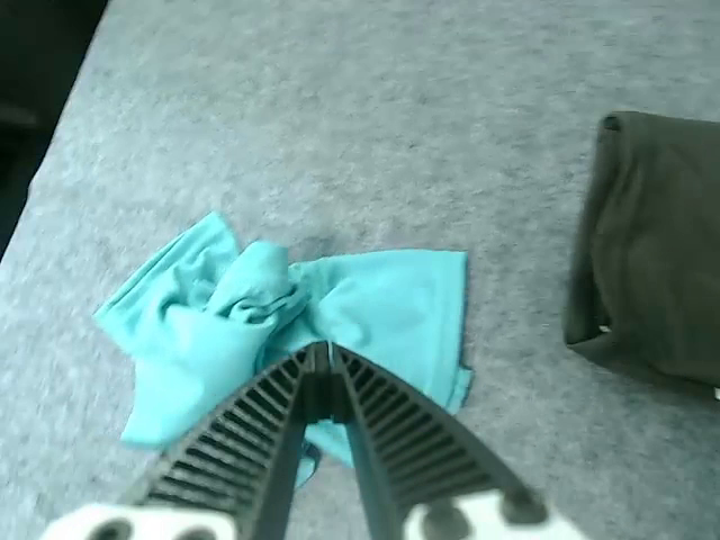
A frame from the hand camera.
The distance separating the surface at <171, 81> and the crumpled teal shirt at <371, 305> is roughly 26.4 centimetres.
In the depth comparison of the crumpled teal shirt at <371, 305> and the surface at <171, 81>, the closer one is the crumpled teal shirt at <371, 305>.
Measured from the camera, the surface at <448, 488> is 8.2 centimetres away.
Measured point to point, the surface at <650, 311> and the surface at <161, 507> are 29.3 centimetres apart.
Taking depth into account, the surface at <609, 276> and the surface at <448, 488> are 26.2 centimetres apart.
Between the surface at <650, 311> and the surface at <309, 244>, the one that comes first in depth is the surface at <650, 311>.
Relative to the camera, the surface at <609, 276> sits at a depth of 30.4 centimetres.
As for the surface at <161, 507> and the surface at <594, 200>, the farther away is the surface at <594, 200>.
